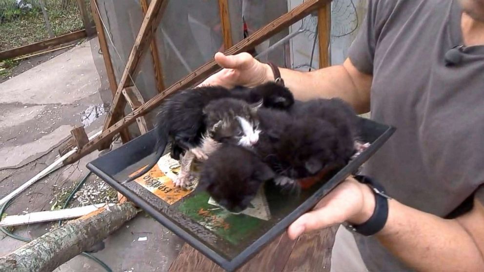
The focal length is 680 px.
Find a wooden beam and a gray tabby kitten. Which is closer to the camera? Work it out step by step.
Wooden beam: pixel (324, 34), depth ≈ 172.9 cm
Gray tabby kitten: pixel (222, 131), depth ≈ 83.8 cm
Depths: 83.8 < 172.9
Closer: gray tabby kitten
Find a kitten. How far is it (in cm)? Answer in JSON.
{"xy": [191, 117], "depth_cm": 86.1}
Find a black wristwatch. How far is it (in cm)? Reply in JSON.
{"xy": [377, 211], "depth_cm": 80.4}
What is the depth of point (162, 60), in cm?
223.1
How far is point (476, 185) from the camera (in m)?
0.781
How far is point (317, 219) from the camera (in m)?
0.750
